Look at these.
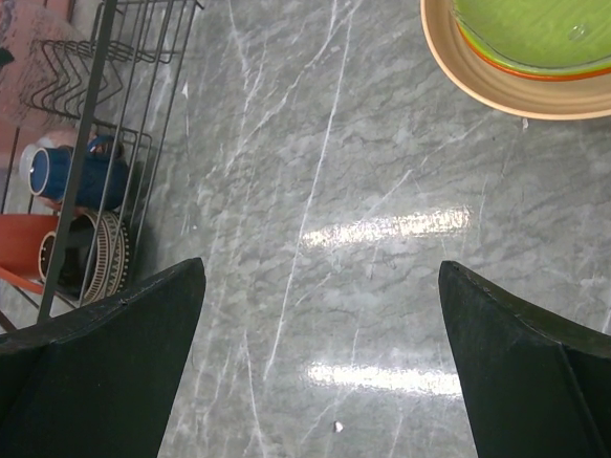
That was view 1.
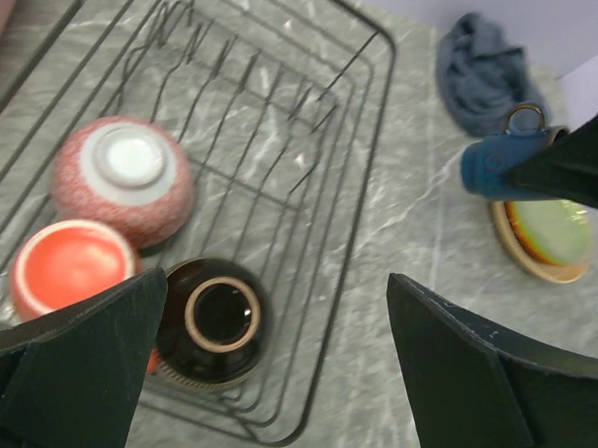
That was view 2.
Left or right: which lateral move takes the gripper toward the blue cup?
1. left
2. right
2
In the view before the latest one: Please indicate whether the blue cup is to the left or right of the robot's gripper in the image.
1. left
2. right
1
